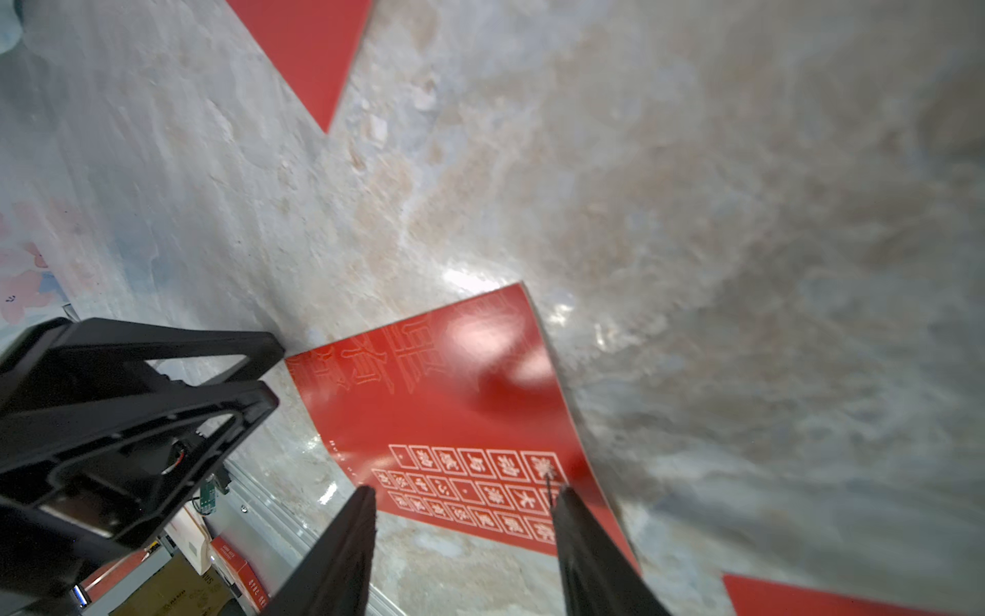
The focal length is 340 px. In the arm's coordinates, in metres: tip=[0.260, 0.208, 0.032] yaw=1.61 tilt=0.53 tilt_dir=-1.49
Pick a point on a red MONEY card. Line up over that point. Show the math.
Red MONEY card: at (432, 399)
Where the gripper would land: (506, 450)
Offset right in the image: about -0.029 m
Offset up in the image: about 0.006 m
Image right, in the arm's axes = (cos(yaw), sin(yaw)) = (cos(1.61), sin(1.61)) = (-0.039, 0.999)
Image up, in the arm's axes = (-sin(yaw), cos(yaw)) = (-0.999, -0.039)
Move = offset right * image right + offset up * image up = -0.029 * (-0.039, 0.999) + 0.006 * (-0.999, -0.039) = (-0.005, -0.029) m
Target = tip + move = (0.260, 0.208) + (-0.005, -0.029) = (0.255, 0.179) m
Distance to move = sqrt((-0.005)^2 + (-0.029)^2) = 0.029 m
Lined up before moving (within 0.02 m)? 0.029 >= 0.02, so no
